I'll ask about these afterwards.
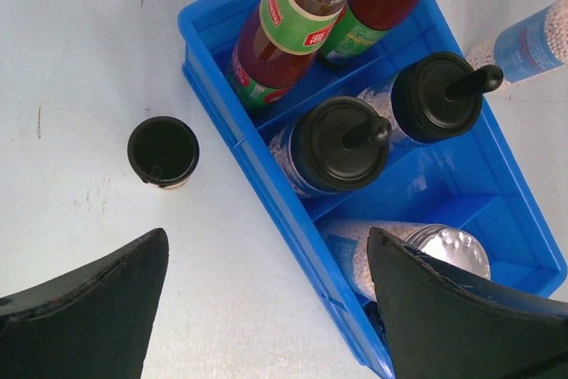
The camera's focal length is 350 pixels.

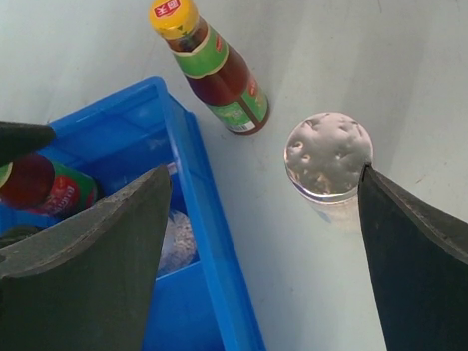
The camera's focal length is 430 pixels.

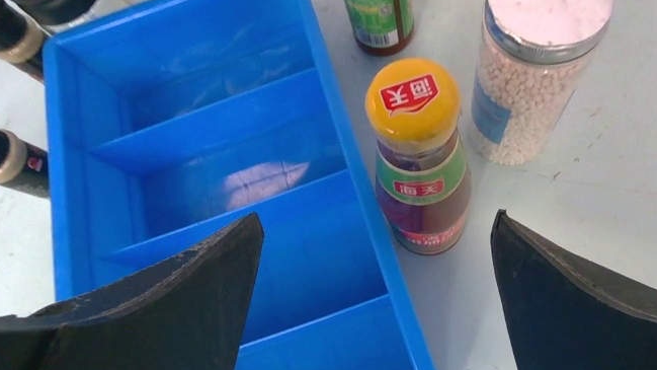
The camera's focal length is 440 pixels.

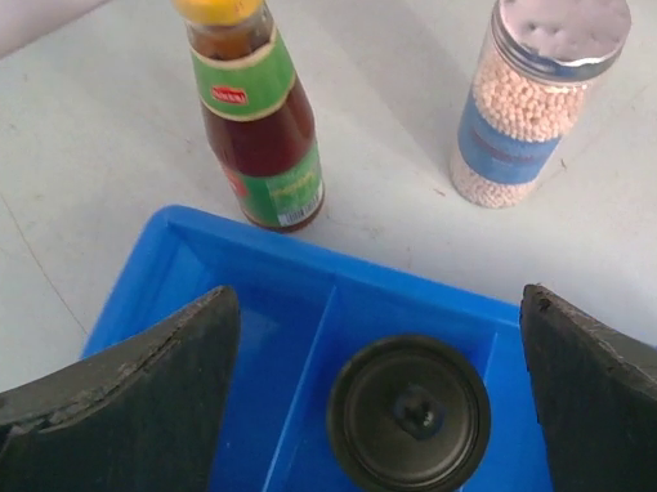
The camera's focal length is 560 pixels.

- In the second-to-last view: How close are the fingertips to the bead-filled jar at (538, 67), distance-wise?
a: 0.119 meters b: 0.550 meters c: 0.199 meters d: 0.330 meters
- a: 0.119 meters
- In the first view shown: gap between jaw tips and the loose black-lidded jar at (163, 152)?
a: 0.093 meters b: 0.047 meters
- a: 0.093 meters
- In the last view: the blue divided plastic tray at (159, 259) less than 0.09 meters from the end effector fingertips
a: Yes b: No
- b: No
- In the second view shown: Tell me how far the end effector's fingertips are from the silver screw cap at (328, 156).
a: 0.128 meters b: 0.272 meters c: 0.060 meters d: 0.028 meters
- a: 0.128 meters
